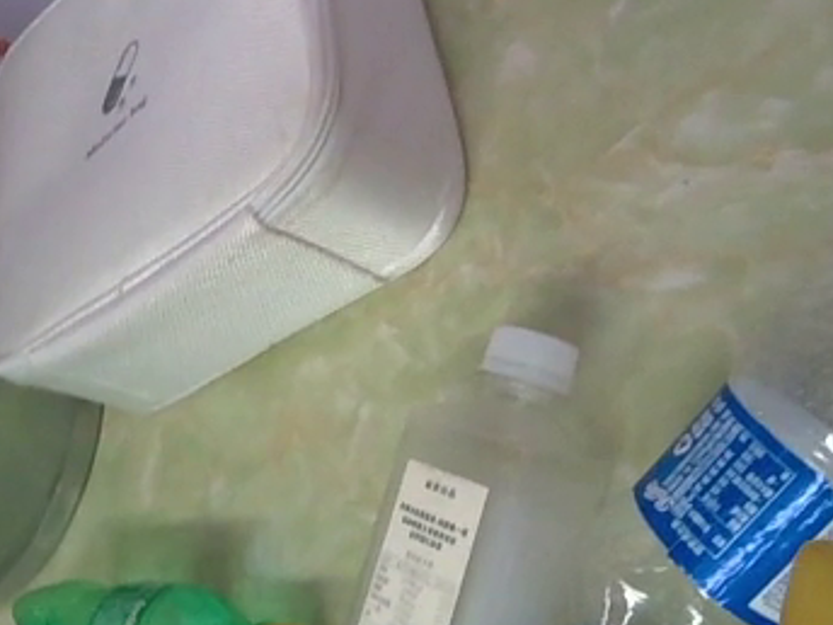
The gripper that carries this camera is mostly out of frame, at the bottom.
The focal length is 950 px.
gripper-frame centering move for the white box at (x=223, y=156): Left by 0.030m, down by 0.061m
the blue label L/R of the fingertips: Right
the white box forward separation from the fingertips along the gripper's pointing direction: 0.292m
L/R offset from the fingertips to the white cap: Right by 0.074m
